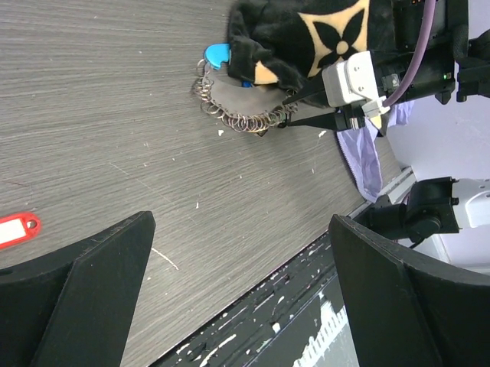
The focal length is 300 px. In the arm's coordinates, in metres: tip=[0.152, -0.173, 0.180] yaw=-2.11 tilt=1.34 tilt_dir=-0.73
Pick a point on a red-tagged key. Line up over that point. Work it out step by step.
Red-tagged key: at (17, 229)
Spot straight below the gripper: (124, 257)
Offset right in the picture ≈ -0.084 m
Offset up in the picture ≈ 0.010 m
Picture right, in the arm's axes = (cos(yaw), sin(yaw)) = (cos(-2.11), sin(-2.11)) = (-0.513, -0.858)
Picture up, in the arm's axes = (-sin(yaw), cos(yaw)) = (0.858, -0.513)
Move = offset right × picture right + offset up × picture up = -0.084 × (-0.513, -0.858) + 0.010 × (0.858, -0.513) = (0.052, 0.067) m
Target = tip + move = (0.152, -0.173) + (0.052, 0.067) = (0.204, -0.106) m
Length of the move = √(0.052² + 0.067²) = 0.085 m
Lined up before moving (within 0.02 m)? 0.085 ≥ 0.02, so no
